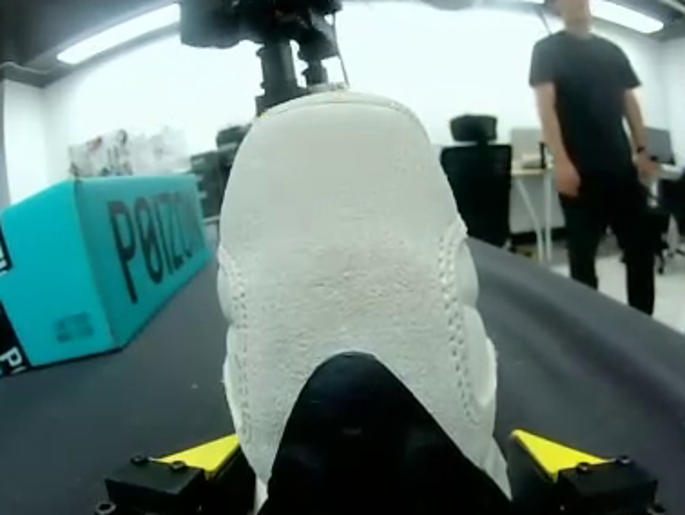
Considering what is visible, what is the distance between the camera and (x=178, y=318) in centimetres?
36.4

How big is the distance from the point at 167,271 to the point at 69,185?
0.201m

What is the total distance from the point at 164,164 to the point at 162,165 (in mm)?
20

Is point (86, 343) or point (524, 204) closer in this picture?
point (86, 343)

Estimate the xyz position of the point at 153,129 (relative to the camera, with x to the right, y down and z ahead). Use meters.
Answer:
(-1.654, -1.137, 2.915)

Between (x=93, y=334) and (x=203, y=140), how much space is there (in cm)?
301.7

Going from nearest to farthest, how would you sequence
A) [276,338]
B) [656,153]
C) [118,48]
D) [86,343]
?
[276,338], [86,343], [118,48], [656,153]

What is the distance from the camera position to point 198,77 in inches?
112.78

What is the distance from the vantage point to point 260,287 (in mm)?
79

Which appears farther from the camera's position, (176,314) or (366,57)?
(366,57)

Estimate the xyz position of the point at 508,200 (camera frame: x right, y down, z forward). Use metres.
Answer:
(0.955, -0.352, 2.073)

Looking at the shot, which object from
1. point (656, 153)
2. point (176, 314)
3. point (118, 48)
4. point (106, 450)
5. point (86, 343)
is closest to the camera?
point (106, 450)

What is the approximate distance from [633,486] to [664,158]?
478.2cm

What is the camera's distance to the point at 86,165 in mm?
2927

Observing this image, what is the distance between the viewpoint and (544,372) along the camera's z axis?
0.168m

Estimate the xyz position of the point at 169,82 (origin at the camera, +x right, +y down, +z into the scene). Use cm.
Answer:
(-152.7, -154.6, 285.4)

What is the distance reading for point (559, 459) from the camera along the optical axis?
0.073 m

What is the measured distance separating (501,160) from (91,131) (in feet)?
11.232

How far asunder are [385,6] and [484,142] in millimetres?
1915

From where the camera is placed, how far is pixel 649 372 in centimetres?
14.1

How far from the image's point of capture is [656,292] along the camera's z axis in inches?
71.90

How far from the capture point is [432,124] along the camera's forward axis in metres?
3.099

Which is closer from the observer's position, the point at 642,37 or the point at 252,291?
the point at 252,291
